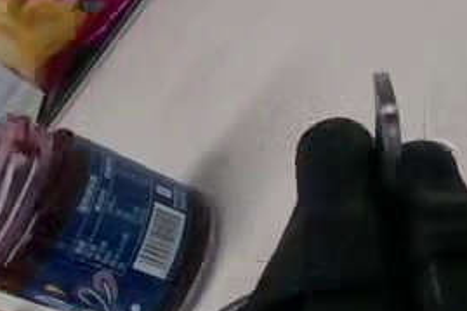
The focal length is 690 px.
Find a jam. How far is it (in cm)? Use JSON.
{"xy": [66, 226], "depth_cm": 21.3}
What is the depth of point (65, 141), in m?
0.223
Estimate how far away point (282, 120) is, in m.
0.248
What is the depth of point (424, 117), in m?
0.184
